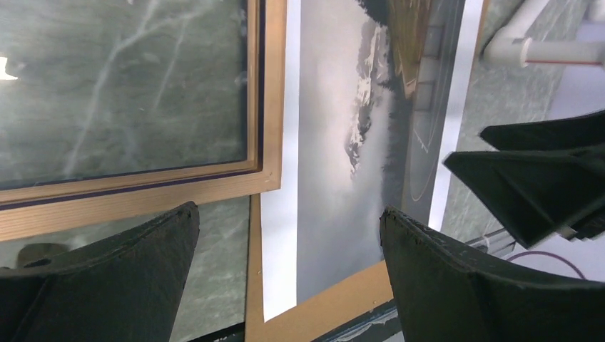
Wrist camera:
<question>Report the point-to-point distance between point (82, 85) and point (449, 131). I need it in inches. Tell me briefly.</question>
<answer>Point (82, 85) and point (449, 131) are 15.2 in apart.</answer>
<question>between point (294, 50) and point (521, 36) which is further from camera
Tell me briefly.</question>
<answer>Measured from the camera, the farther of point (294, 50) and point (521, 36) is point (521, 36).</answer>
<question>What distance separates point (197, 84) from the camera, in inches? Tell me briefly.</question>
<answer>The distance between the lens and point (197, 84) is 7.8 in.</answer>
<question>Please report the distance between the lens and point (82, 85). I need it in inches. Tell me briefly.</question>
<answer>Looking through the camera, point (82, 85) is about 6.4 in away.</answer>
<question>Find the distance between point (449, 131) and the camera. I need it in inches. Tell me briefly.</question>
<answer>The range from the camera to point (449, 131) is 15.6 in.</answer>
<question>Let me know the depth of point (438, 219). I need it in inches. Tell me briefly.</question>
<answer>Looking through the camera, point (438, 219) is about 17.5 in away.</answer>
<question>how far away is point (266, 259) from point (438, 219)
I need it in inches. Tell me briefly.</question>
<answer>The estimated distance from point (266, 259) to point (438, 219) is 11.3 in.</answer>
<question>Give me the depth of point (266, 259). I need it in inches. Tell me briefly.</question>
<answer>From the lens, point (266, 259) is about 10.7 in away.</answer>
